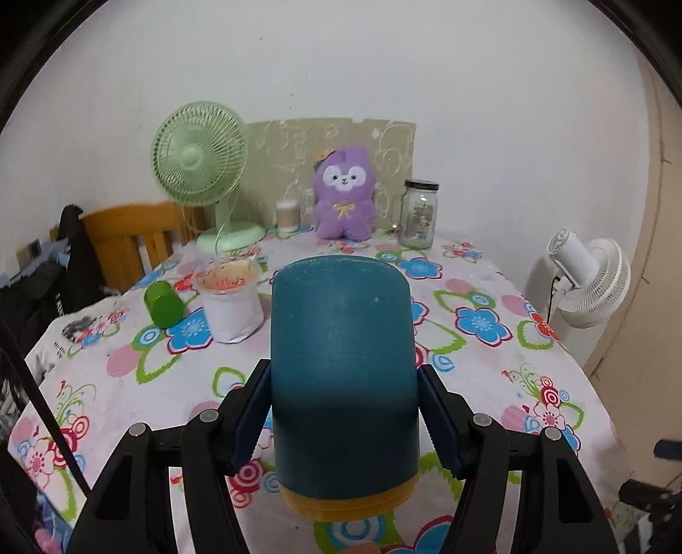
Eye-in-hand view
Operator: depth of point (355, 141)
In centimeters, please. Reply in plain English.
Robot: From where the picture was taken, point (355, 141) is about 55.1 cm away.
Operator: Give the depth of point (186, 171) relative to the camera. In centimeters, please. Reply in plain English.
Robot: Point (186, 171) lies at roughly 38.5 cm from the camera.
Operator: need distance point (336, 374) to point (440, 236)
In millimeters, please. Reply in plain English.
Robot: Straight-line distance, point (336, 374) to point (440, 236): 616 mm.
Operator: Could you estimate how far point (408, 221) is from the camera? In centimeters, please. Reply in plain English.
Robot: The range from the camera to point (408, 221) is 50.8 cm.
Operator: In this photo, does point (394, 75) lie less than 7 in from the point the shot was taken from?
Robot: no
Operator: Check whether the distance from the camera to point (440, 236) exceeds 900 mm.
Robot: no
